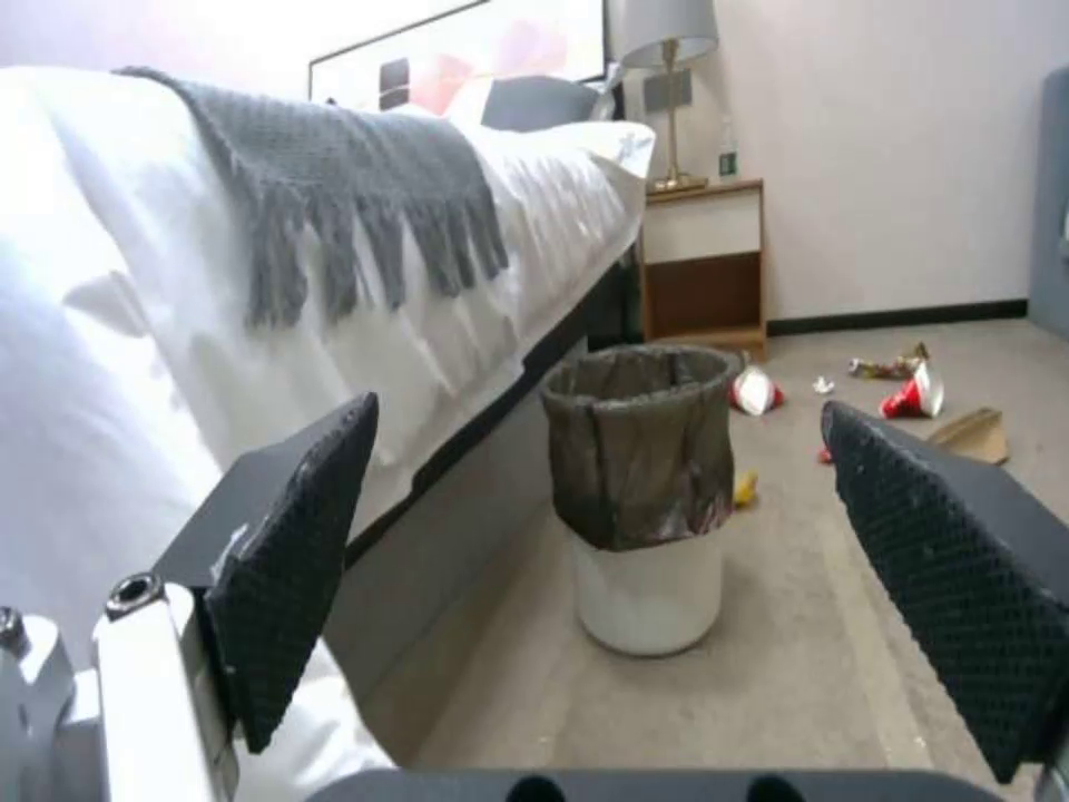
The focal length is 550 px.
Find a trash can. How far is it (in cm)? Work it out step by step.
Pixel: (640, 441)
Edges: (553, 494), (731, 504)
Apparent size = sqrt((731 - 553)^2 + (504 - 494)^2) = 178 px
Physical size: about 21.1 cm
Depth = focal length * physical size / apparent size = 550 * 21.1 / 178 = 65.2 cm
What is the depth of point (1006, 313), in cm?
171.5
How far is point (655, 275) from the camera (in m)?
1.924
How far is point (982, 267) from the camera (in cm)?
170.9
